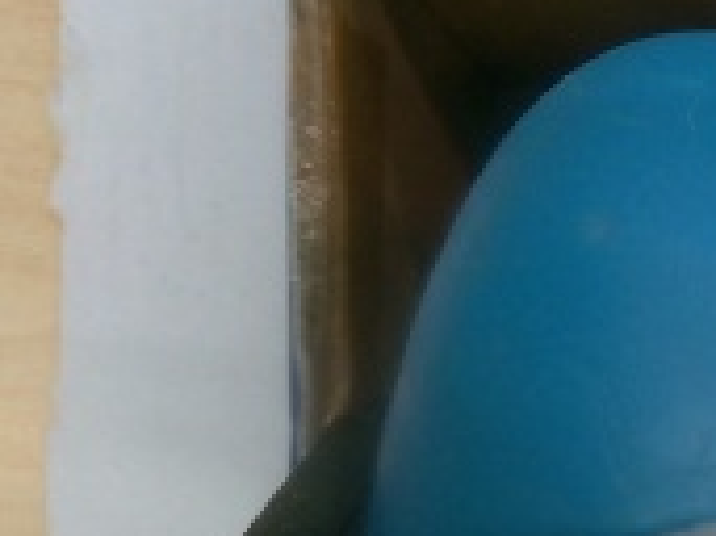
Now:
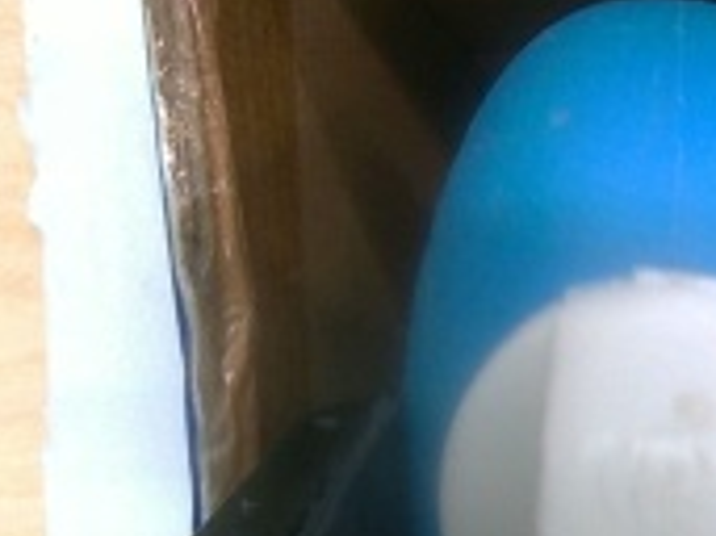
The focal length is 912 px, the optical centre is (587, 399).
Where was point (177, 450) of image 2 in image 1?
[181, 437]
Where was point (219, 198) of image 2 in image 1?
[331, 279]
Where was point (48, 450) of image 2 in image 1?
[50, 427]
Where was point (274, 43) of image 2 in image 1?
[373, 131]
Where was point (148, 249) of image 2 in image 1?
[167, 242]
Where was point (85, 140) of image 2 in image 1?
[112, 132]
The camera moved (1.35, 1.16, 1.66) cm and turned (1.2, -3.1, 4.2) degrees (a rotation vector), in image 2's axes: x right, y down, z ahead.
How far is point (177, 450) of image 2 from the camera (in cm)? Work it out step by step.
Match in image 1: (181, 437)
Lens distortion: small
Without the rotation = (181, 437) rotated by (-1.2, 3.1, -4.2) degrees = (243, 482)
Shift in x = 243 - 177 = 66 px
Pixels from centre = 243 - 587 = -344 px
Depth = (focal length * move right - pixels from centre * move ahead) / shift = (912 * 1.35 - (-344) * 1.66) / 66 = (1231.2 - (-571.04)) / 66 = 1802.24 / 66 = 27.3 cm
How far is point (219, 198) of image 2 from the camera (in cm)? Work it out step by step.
Match in image 1: (331, 279)
Lens distortion: small
Without the rotation = (331, 279) rotated by (-1.2, 3.1, -4.2) degrees = (377, 317)
Shift in x = 377 - 219 = 158 px
Pixels from centre = 377 - 587 = -210 px
Depth = (focal length * move right - pixels from centre * move ahead) / shift = (912 * 1.35 - (-210) * 1.66) / 158 = (1231.2 - (-348.6)) / 158 = 1579.8 / 158 = 10.0 cm
